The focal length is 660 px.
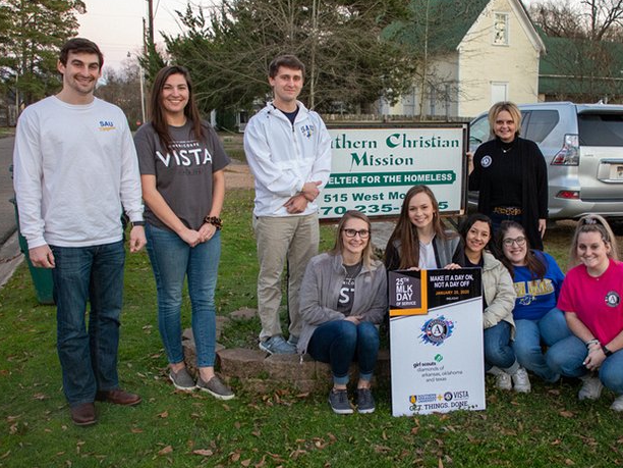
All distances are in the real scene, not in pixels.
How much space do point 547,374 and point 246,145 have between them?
8.03 ft

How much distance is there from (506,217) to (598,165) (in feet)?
13.3

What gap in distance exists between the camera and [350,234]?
4.12m

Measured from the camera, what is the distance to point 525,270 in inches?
177

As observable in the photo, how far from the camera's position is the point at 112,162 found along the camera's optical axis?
3.75m

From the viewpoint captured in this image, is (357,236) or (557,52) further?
(557,52)

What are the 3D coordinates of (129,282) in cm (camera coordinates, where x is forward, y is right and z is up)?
(730, -198, -53)

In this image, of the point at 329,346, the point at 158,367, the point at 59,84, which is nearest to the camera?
the point at 329,346

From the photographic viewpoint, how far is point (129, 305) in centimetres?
645

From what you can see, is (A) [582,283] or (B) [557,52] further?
(B) [557,52]

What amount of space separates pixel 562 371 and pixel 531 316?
494mm

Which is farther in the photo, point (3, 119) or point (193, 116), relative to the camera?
point (3, 119)

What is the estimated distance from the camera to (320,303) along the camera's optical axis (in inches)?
164

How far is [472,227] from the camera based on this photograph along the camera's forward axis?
14.3ft

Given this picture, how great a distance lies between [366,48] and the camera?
18962 mm

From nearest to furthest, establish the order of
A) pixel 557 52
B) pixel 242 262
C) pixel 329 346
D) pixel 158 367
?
pixel 329 346 → pixel 158 367 → pixel 242 262 → pixel 557 52

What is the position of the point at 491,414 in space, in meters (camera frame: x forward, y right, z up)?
(3.94, 1.08, -1.09)

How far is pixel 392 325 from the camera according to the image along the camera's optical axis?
403 centimetres

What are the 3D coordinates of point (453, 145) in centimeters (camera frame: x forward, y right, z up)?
(571, 123, 77)

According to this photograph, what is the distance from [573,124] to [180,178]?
20.5 ft

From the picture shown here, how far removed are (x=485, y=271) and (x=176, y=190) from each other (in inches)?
80.6

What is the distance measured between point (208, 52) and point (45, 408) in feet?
55.8

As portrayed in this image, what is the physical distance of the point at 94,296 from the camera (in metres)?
3.95
